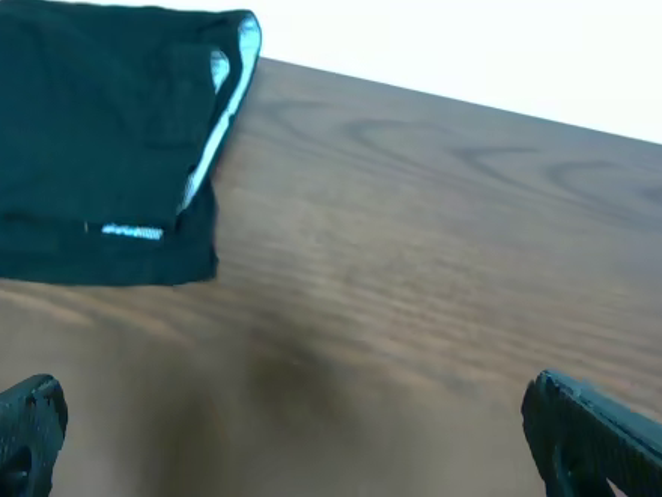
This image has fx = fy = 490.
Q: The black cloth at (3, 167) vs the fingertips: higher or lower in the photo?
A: higher
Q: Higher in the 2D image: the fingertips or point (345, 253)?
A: point (345, 253)
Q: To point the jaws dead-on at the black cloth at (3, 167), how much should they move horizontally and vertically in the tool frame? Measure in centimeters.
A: 18.6 to the left; 3.0 down
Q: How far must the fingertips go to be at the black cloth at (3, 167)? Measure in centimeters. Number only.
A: 29.1
